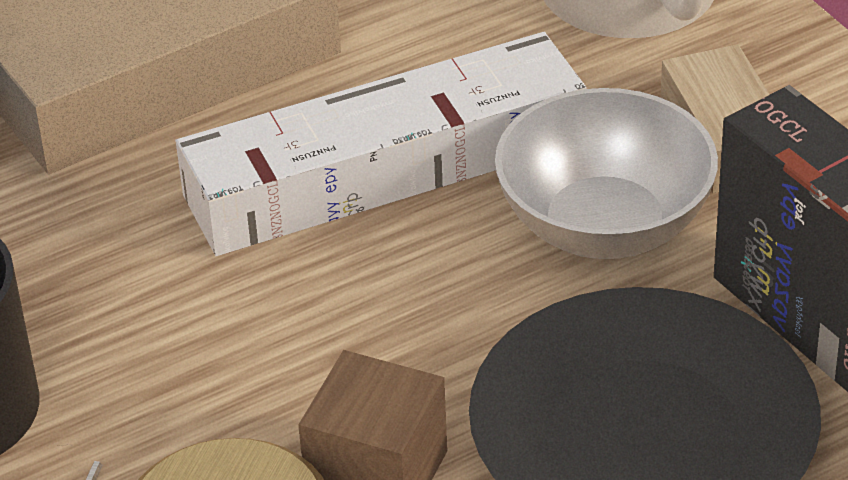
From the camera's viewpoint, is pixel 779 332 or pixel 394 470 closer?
pixel 394 470

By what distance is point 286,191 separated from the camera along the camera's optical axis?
111.8 cm

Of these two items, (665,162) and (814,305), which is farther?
(665,162)

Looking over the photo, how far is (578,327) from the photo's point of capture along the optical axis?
42.01 inches

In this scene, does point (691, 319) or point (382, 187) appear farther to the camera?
point (382, 187)

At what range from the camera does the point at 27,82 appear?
3.794 ft

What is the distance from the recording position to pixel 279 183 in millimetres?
1113

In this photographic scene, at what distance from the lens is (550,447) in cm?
102.8

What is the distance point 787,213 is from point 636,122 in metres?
0.136

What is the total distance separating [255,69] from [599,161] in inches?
7.09

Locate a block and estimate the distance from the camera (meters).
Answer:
[375, 422], 0.986 meters

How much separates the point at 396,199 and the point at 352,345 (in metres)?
0.095

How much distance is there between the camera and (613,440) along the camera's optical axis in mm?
1030

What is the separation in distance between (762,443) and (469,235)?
186 mm

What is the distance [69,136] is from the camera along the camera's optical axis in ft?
3.822

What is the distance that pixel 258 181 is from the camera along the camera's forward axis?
3.640ft

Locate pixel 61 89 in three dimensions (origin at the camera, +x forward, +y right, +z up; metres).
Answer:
(1.152, -0.170, 0.071)

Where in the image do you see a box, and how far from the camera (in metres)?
(364,143), 1.126 metres

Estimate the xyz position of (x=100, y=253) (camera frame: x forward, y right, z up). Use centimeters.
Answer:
(113.1, -14.9, -0.6)
